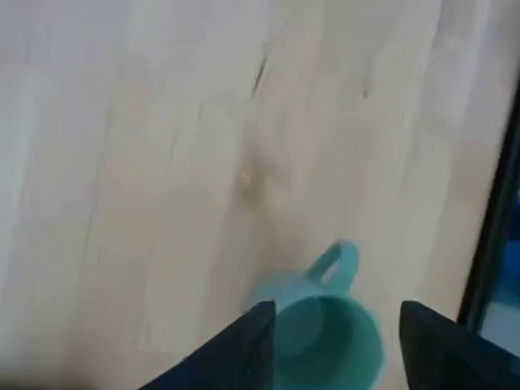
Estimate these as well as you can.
Question: Determine whether the mug near column 320, row 351 is within 0.48 metres of the end-effector fingertips.
Answer: yes

